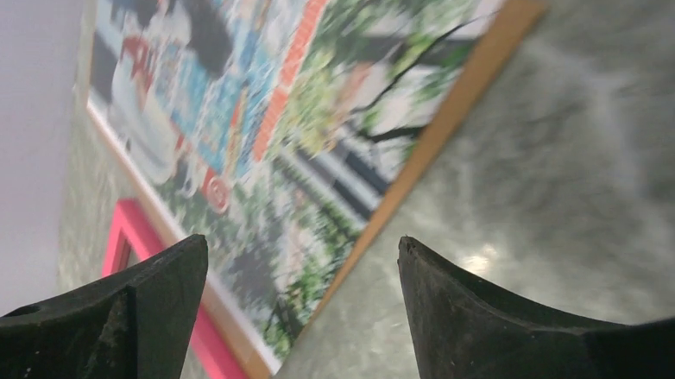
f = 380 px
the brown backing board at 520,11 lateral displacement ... 8.4 centimeters right
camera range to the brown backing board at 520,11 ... 14.1 centimeters
